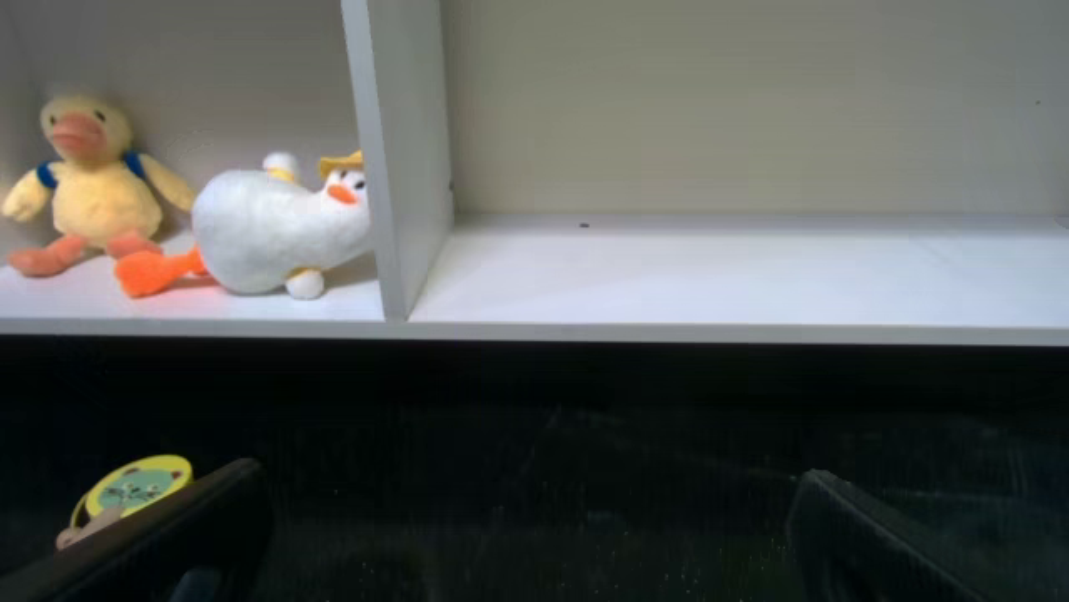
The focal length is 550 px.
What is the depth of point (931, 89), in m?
0.418
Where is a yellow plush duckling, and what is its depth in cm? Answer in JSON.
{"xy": [106, 208], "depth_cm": 39.1}
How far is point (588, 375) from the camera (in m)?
0.403
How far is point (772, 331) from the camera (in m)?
0.310
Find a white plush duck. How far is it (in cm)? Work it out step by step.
Pixel: (276, 231)
Opposite edges: (240, 171), (244, 293)
Span in the image = sqrt((244 - 240)^2 + (293 - 171)^2) = 122 px
Real span ≈ 7.6 cm
Depth = focal length * real span / span in the image = 550 * 7.6 / 122 = 34.3 cm
